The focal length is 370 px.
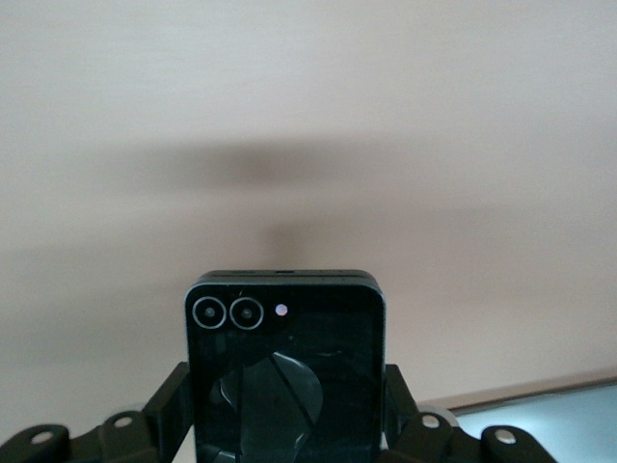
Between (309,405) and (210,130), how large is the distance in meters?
0.182

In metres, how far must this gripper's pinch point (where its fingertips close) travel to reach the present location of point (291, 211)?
0.135

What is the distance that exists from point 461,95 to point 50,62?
26.4 cm

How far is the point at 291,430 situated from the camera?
0.452 ft

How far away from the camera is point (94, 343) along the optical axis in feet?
0.922

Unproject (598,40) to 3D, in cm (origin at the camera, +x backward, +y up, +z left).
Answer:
(-27.0, 14.2, -20.8)

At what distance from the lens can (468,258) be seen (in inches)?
12.42

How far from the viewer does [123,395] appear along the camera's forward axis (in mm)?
301

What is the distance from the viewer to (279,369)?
13.4cm

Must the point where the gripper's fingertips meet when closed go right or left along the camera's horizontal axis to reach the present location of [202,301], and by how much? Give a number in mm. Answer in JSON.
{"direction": "left", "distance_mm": 28}

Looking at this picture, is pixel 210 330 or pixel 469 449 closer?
pixel 469 449

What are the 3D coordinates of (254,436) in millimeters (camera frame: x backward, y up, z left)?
(-139, -75, 22)

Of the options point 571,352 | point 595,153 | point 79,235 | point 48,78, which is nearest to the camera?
point 48,78

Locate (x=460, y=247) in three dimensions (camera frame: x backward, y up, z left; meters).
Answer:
(-0.311, -0.010, -0.124)

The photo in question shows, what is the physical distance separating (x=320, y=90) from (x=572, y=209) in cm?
24.1

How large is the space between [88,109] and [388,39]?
196mm

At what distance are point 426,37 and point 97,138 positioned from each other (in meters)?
0.224

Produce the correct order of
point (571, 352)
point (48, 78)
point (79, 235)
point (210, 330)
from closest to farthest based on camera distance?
point (210, 330)
point (48, 78)
point (79, 235)
point (571, 352)

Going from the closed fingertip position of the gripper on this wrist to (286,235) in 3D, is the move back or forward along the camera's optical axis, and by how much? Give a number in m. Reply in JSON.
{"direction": "forward", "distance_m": 0.115}

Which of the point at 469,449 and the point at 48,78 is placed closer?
the point at 469,449

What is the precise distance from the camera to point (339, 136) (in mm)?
261

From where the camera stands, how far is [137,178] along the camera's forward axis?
246 mm

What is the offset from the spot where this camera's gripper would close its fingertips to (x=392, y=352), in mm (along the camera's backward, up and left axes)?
(-172, -43, -84)

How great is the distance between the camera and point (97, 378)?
0.291m

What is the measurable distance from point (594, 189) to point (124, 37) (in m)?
0.372

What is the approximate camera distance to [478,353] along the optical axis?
355 mm

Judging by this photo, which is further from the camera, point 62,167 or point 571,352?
point 571,352
